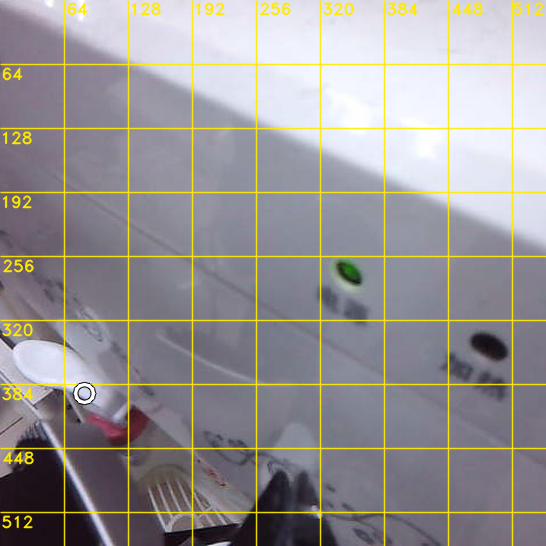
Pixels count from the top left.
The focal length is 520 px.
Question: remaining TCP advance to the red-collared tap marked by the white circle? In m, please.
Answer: 0.100 metres

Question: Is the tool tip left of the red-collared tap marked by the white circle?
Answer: no

